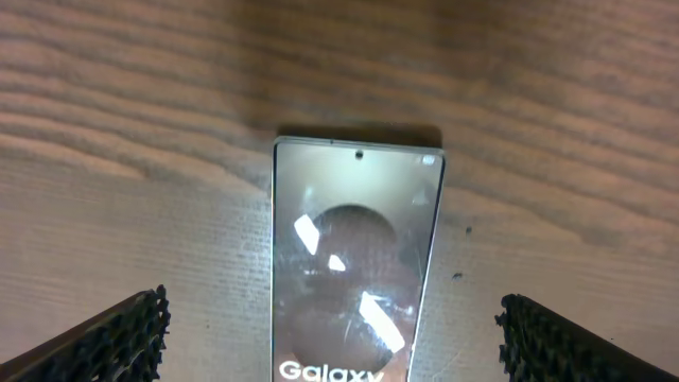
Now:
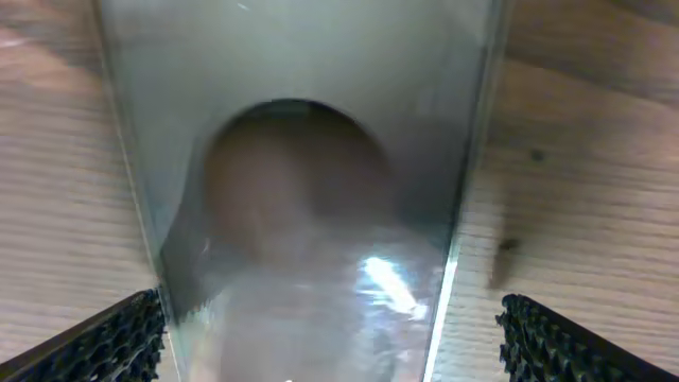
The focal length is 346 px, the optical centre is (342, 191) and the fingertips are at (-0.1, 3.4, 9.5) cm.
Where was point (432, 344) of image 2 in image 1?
[416, 330]
